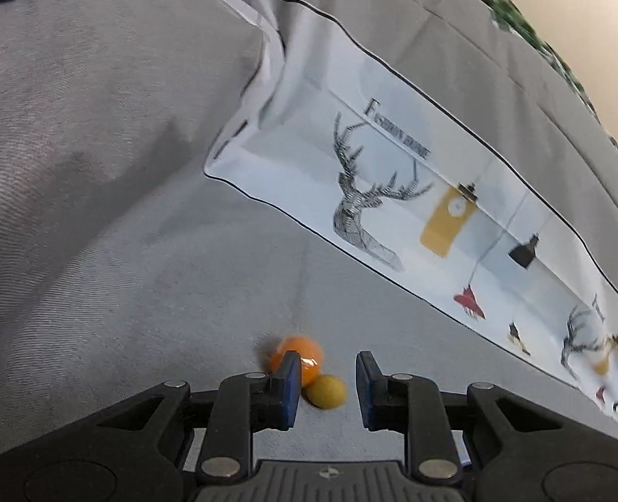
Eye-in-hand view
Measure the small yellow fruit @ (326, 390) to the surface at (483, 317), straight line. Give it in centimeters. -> 43.4 centimeters
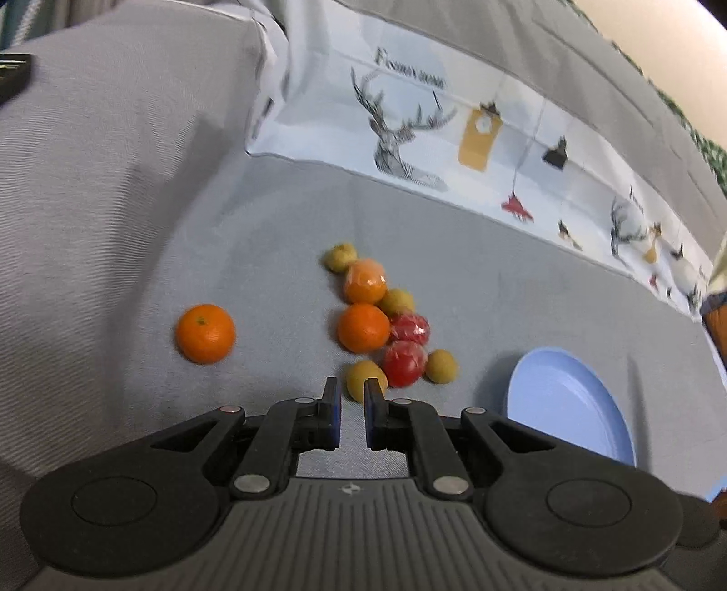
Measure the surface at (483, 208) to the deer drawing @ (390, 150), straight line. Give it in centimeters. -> 17.5 centimeters
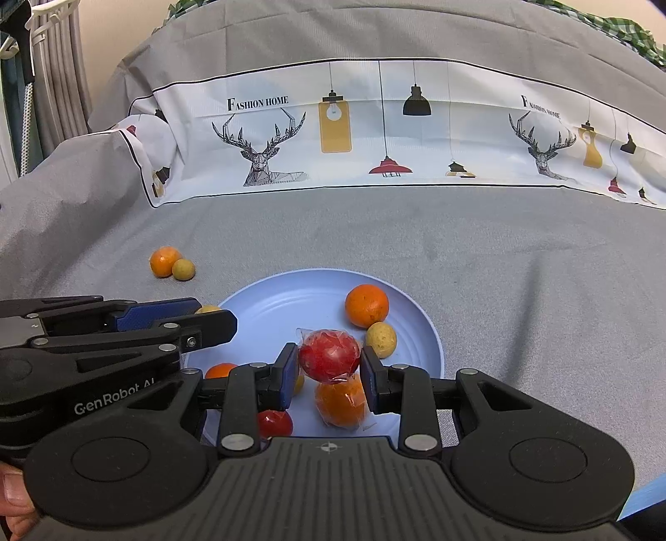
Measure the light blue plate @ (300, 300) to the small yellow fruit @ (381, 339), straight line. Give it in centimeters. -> 9.6 centimeters
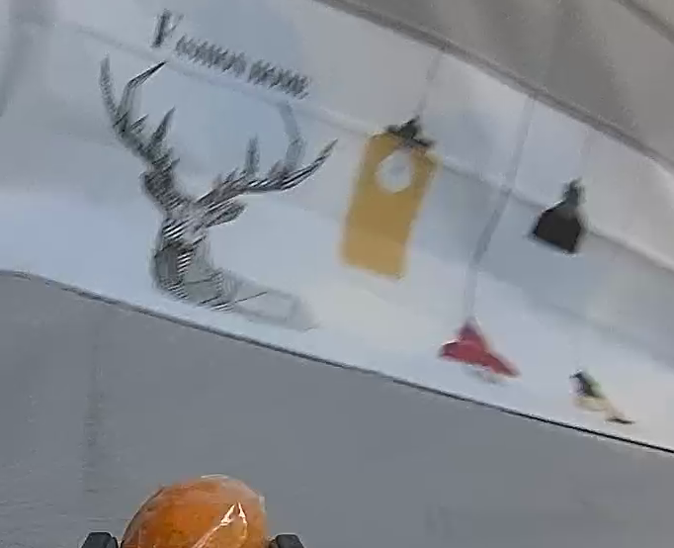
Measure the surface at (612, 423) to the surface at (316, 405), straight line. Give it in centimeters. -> 32.7 centimeters
